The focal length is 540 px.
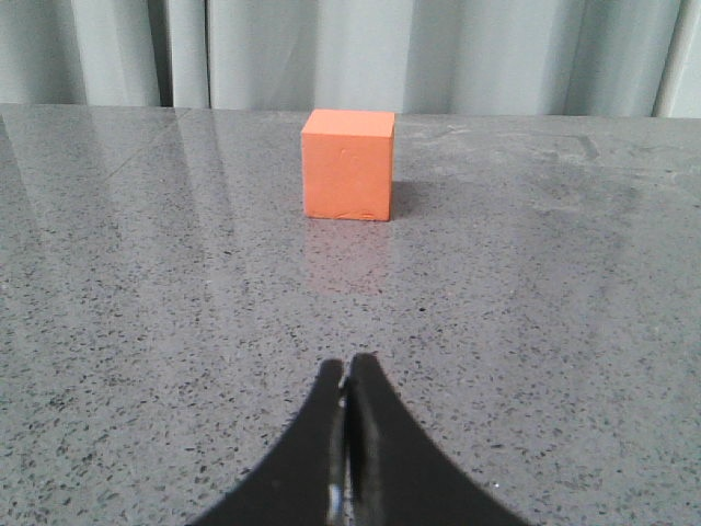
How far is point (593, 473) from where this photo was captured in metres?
0.19

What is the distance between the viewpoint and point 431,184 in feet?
1.44

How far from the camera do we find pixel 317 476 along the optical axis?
0.07 meters

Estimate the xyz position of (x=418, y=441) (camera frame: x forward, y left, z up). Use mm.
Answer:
(81, -11, -28)

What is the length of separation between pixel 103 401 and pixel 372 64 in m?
0.51

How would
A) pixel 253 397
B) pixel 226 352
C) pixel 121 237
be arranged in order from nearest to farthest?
1. pixel 253 397
2. pixel 226 352
3. pixel 121 237

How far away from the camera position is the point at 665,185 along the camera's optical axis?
0.44m

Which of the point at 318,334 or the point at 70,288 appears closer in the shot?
the point at 318,334

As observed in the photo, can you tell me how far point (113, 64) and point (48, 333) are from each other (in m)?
0.48

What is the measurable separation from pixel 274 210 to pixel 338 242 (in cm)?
6.7

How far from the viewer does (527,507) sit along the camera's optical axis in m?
0.18

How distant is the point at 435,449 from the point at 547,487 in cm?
13.1

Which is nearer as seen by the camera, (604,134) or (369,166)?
(369,166)

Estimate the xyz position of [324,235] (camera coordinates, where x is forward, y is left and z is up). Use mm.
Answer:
(354, 15, 10)

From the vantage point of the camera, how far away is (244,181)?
0.44m

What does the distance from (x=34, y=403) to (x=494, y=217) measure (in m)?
0.30

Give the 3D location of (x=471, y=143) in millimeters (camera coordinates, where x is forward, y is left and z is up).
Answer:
(544, -125, 108)

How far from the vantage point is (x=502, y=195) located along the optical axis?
16.54 inches

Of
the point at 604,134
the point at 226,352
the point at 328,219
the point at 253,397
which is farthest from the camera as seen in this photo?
the point at 604,134

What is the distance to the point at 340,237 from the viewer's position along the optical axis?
1.154 ft

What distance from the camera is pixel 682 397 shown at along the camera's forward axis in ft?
0.74

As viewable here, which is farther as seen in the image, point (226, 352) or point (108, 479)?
point (226, 352)

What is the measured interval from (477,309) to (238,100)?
46.6 centimetres
